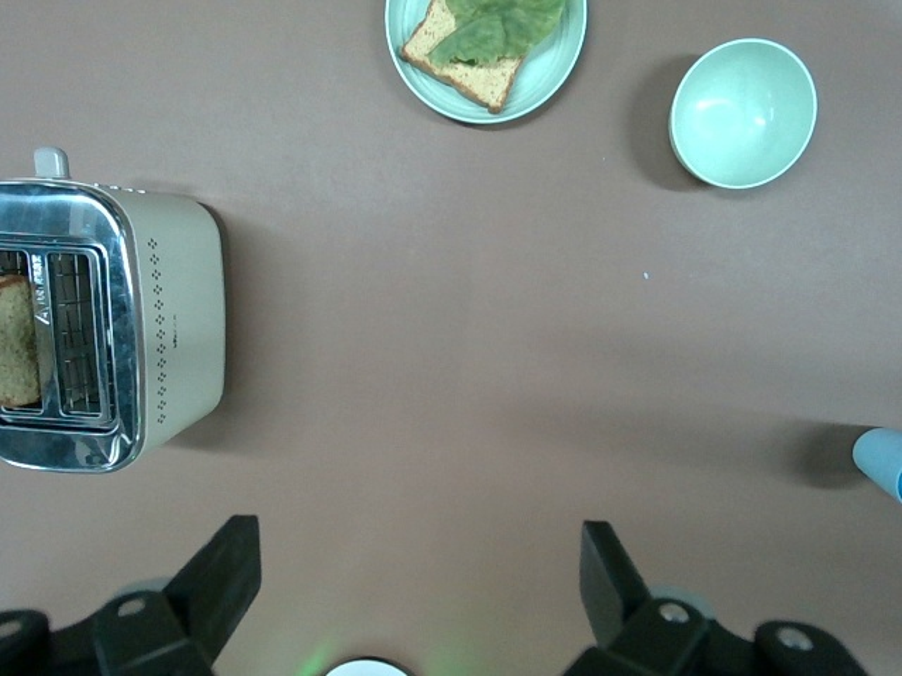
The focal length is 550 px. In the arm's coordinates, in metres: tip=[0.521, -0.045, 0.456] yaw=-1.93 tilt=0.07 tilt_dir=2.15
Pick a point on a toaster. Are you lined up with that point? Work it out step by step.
Toaster: pixel (120, 264)
Going straight down, the gripper lands at: (464, 339)
Error right in the image ≈ -0.272 m
Error up in the image ≈ 0.089 m
Image right, in the arm's axes = (cos(yaw), sin(yaw)) = (cos(-1.93), sin(-1.93)) = (-0.352, -0.936)
Image up, in the arm's axes = (-sin(yaw), cos(yaw)) = (0.936, -0.352)
Move = error right × image right + error up × image up = -0.272 × (-0.352, -0.936) + 0.089 × (0.936, -0.352) = (0.179, 0.223) m
New position = tip + move = (0.521, -0.045) + (0.179, 0.223) = (0.700, 0.178) m
Distance to move = √(0.179² + 0.223²) = 0.286 m
Lined up (within 0.02 m)? 0.286 ≥ 0.02, so no
